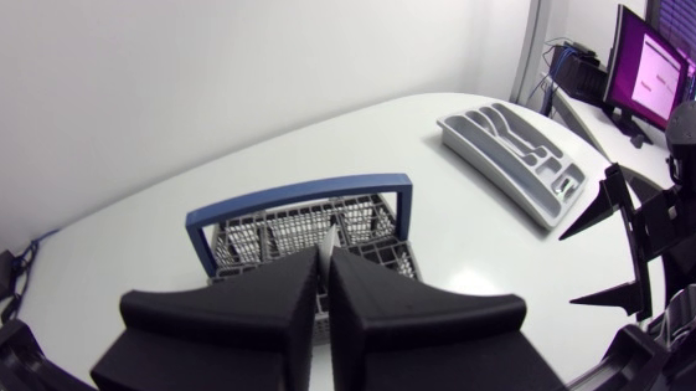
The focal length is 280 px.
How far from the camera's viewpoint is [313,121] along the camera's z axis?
0.72 meters

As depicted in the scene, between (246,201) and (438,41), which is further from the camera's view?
(438,41)

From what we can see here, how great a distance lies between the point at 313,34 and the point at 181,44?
29.2 cm

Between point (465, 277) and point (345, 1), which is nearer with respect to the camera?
point (465, 277)

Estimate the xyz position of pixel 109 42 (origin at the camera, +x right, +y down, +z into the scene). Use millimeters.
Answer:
(-426, -273, 312)

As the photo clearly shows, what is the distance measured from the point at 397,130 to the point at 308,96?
0.786 feet

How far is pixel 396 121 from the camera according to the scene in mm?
720

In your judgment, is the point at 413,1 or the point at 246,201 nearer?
the point at 246,201

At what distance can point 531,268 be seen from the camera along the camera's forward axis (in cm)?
40.7

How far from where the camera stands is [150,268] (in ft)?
1.29

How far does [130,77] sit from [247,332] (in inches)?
22.86

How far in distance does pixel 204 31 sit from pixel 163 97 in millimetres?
158

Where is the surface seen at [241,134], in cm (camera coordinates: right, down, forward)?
(-25.1, -14.3, 62.0)

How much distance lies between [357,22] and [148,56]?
0.48 meters

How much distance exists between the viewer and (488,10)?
0.81 meters

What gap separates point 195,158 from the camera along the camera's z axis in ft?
1.92

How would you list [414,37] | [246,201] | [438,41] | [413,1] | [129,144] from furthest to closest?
[438,41] > [414,37] > [413,1] > [129,144] > [246,201]

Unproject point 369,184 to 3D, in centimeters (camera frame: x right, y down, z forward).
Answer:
(1.8, -1.0, 24.3)

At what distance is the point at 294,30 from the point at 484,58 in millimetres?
842

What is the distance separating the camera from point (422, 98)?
2.691 ft

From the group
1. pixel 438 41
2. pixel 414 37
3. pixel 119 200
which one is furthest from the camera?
pixel 438 41

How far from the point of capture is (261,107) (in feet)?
1.99

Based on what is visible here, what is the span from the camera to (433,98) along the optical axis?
825mm
